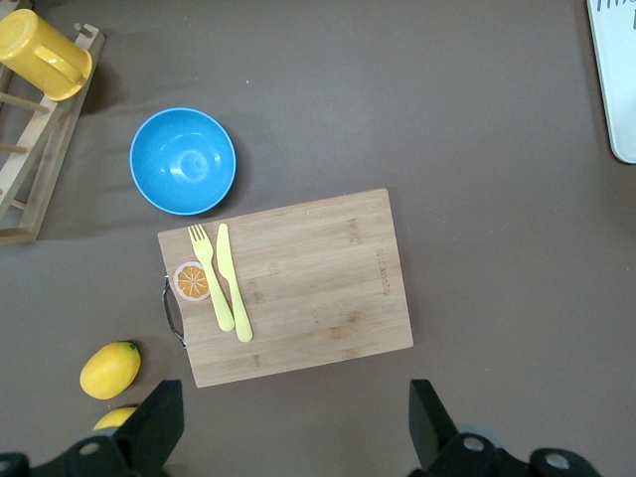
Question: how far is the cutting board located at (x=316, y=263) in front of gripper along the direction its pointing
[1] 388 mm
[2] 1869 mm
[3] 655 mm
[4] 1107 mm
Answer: 1

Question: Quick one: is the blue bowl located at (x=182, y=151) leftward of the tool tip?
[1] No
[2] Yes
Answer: 2

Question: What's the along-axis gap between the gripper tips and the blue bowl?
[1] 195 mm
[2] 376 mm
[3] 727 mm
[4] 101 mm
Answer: 2

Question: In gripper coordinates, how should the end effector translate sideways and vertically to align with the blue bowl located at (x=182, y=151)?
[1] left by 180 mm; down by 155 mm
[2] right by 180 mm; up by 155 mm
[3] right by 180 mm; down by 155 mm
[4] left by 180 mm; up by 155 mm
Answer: 4

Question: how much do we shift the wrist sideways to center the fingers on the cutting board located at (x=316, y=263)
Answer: right by 3 mm

